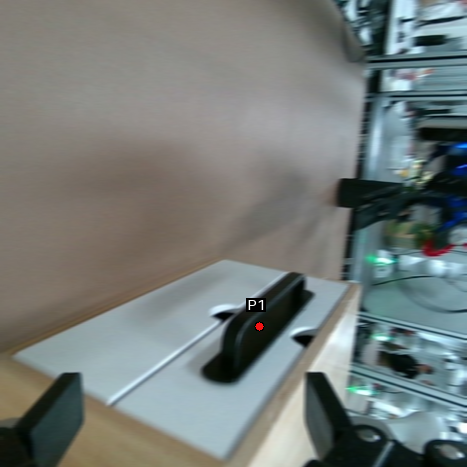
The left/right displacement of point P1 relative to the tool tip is 4.4 centimetres to the right.
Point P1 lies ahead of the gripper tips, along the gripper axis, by 14.2 centimetres.
